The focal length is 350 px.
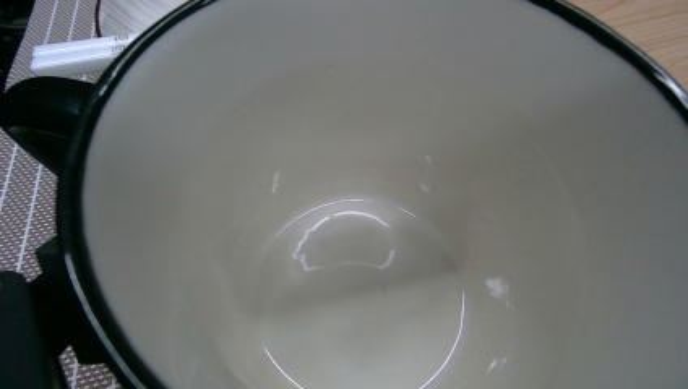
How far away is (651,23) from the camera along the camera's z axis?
0.228 metres

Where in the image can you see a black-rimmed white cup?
(365,226)
